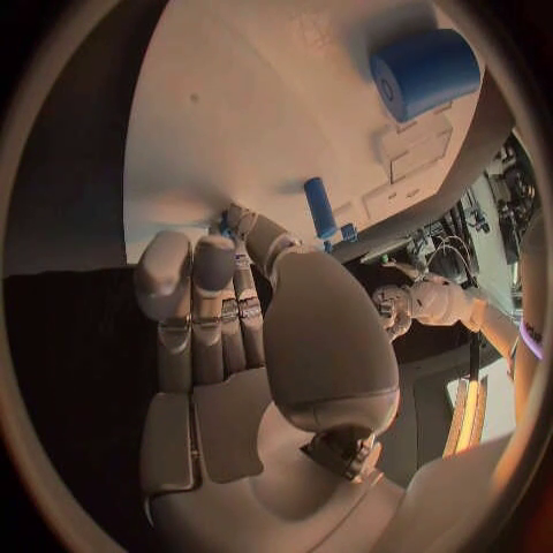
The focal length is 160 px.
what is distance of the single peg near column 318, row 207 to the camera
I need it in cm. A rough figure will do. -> 11 cm.
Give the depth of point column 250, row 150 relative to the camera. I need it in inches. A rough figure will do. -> 3 in.
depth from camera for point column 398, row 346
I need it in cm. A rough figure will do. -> 220 cm.
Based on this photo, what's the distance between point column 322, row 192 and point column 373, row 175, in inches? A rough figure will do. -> 3 in.
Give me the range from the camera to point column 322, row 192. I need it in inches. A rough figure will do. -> 4 in.
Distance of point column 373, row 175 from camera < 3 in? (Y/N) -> N.
